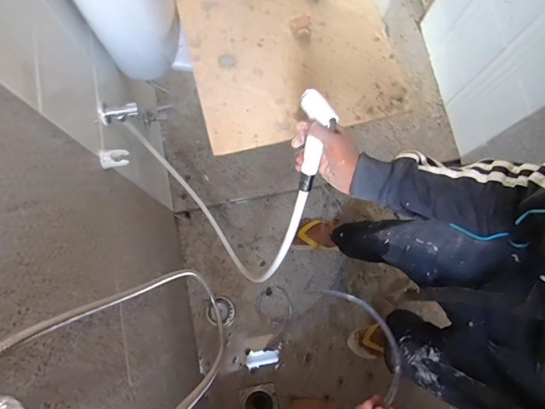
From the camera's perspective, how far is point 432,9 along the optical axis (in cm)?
130.2

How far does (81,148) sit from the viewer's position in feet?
1.928

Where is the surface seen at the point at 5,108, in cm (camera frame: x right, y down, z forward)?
(-30.4, -10.9, 41.1)

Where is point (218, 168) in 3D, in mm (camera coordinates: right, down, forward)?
(-185, -124, 1237)

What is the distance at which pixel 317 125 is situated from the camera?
47.0 cm

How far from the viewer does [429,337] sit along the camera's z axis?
2.446ft

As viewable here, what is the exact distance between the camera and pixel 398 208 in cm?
47.6

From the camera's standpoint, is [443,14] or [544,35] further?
[443,14]

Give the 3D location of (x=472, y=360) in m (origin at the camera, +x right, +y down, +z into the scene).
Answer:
(0.329, 0.256, 0.592)

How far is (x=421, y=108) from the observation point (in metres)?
1.313

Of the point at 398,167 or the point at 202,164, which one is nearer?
the point at 398,167

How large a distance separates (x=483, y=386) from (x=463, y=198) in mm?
330

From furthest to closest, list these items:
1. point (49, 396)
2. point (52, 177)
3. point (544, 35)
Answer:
point (544, 35)
point (52, 177)
point (49, 396)

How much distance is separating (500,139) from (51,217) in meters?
1.171

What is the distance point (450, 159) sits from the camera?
1.302 meters

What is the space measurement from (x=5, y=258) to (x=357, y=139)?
1.131m

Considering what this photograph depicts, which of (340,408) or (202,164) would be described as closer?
(340,408)

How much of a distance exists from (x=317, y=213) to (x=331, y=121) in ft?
2.538

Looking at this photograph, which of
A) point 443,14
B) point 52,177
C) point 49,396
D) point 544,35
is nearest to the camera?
point 49,396

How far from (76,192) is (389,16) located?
1.411 m

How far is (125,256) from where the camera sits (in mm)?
687

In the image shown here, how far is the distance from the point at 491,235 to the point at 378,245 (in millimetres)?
381

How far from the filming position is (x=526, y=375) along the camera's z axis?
1.541 feet
